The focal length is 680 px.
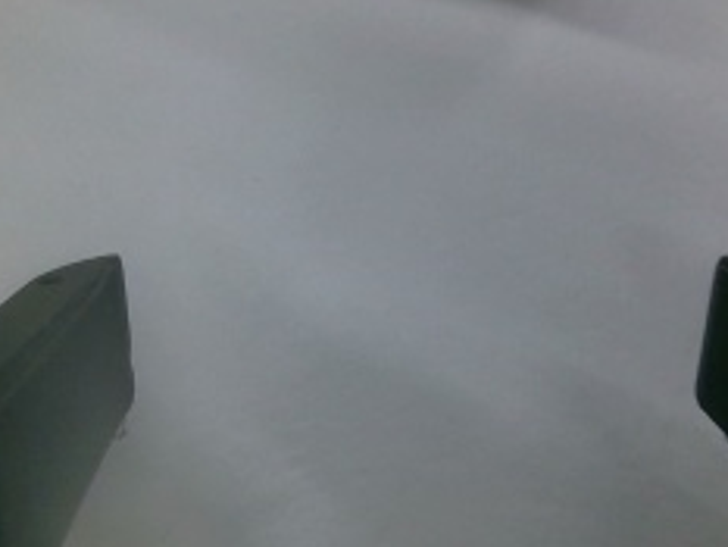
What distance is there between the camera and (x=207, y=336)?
13.0 cm

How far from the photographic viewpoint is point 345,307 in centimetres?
13.2

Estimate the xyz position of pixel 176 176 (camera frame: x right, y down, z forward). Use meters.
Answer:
(-0.040, -0.021, 0.144)

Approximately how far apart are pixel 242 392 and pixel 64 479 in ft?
0.162

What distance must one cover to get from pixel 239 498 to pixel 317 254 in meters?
0.048

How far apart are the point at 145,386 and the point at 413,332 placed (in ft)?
0.167

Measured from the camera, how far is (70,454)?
0.079 m

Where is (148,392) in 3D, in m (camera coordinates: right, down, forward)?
(-0.040, 0.022, 0.125)

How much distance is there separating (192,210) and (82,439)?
6.7 cm

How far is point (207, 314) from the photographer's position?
0.431ft

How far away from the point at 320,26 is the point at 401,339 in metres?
0.081

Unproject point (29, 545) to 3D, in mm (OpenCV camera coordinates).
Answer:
(-34, 27, 69)

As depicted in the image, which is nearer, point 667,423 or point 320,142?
point 667,423

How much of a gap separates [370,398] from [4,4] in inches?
5.35

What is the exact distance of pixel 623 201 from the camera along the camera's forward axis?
14.0 centimetres

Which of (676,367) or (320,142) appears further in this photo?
(320,142)

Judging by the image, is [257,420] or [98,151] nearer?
[257,420]

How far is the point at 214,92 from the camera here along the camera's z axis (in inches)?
6.05

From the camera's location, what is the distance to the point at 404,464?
4.70 inches

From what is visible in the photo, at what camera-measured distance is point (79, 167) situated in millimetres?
146

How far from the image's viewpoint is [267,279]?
13.4cm
